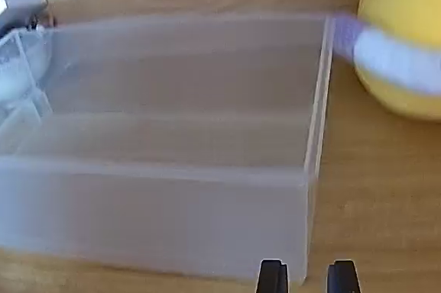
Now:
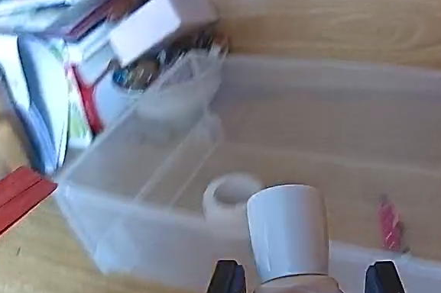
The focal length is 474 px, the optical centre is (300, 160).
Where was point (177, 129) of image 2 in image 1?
[9, 108]
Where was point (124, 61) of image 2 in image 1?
out of view
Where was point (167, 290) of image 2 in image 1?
out of view
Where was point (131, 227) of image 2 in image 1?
out of view
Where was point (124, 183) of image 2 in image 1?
out of view
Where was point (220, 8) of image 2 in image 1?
out of view
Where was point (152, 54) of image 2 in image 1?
out of view
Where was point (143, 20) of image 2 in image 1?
out of view
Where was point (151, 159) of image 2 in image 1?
out of view
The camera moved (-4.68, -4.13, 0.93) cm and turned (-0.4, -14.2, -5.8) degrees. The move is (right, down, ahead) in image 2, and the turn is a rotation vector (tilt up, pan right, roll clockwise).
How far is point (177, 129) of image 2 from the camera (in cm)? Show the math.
In image 1: (9, 108)
Lens distortion: too large to triangulate
Estimated depth ≈ 34.5 cm
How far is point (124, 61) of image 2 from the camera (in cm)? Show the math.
In image 1: out of view, so can't triangulate
Estimated depth ≈ 38.4 cm
